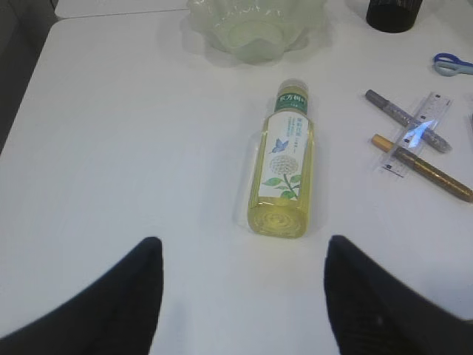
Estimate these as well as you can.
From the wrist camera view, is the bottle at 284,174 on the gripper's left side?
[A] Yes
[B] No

B

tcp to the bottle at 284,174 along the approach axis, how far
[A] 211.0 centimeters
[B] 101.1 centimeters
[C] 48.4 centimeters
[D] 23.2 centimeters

D

